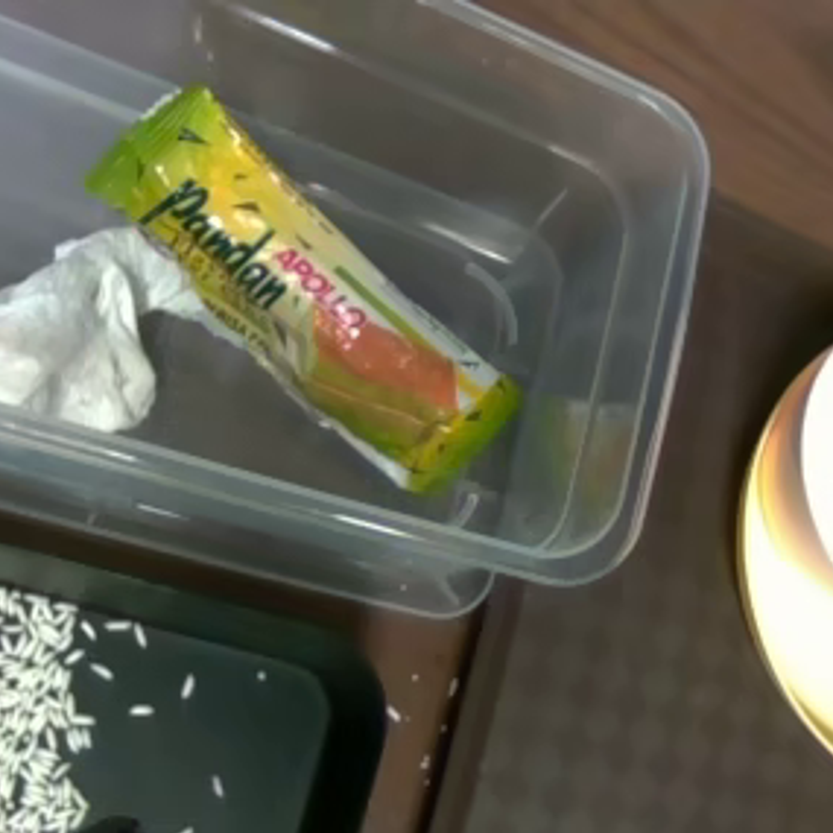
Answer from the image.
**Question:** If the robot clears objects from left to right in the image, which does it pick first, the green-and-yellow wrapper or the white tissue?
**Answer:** the white tissue

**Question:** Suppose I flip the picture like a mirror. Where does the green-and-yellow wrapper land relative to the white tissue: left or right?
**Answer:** left

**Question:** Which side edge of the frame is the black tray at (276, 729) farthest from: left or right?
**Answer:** right

